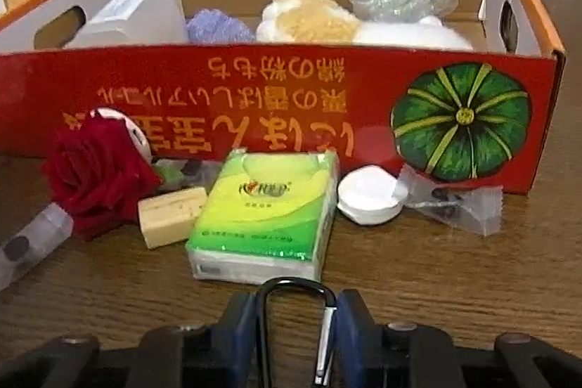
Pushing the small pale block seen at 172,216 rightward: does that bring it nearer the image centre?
yes
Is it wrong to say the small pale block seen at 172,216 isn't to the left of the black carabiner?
yes
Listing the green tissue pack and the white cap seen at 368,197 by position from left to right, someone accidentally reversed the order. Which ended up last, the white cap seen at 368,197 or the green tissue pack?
the green tissue pack
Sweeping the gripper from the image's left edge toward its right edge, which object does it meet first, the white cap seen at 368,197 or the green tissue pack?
the green tissue pack
